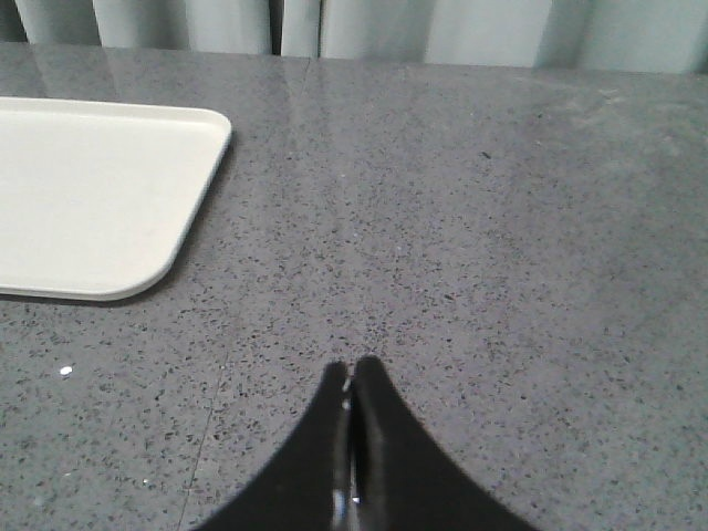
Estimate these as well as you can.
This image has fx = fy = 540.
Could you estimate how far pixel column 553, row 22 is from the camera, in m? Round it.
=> 0.57m
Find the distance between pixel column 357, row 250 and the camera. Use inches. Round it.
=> 14in
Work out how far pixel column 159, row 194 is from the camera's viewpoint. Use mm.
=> 393mm
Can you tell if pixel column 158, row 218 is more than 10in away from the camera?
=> Yes
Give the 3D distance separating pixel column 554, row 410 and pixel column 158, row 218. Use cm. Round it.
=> 27cm
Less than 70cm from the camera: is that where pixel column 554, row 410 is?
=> Yes
